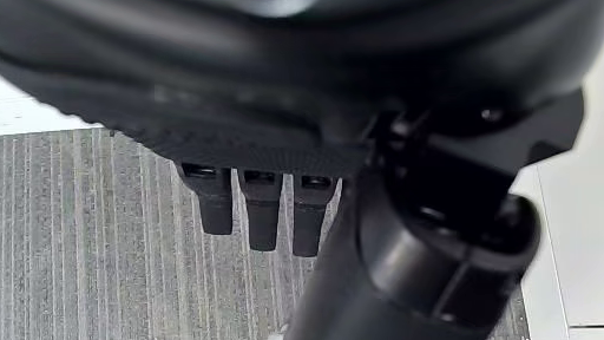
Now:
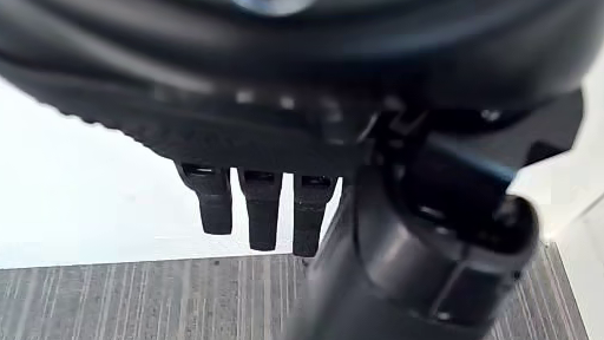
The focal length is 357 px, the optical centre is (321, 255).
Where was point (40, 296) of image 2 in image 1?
out of view
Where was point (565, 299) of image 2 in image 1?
hidden
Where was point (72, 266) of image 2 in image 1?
out of view
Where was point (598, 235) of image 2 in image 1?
hidden
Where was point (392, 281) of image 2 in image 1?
on the gripper
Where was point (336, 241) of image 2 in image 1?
on the gripper
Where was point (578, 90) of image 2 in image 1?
on the gripper
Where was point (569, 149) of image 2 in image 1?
on the gripper
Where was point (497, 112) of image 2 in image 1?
on the gripper
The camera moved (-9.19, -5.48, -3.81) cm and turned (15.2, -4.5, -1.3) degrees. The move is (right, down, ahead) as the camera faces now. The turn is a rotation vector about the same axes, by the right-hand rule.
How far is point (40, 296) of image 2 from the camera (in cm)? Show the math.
Match in image 1: out of view, so can't triangulate
Depth by eye: about 67.4 cm
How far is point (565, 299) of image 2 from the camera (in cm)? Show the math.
Match in image 1: hidden, so can't triangulate
Depth by eye: about 66.6 cm
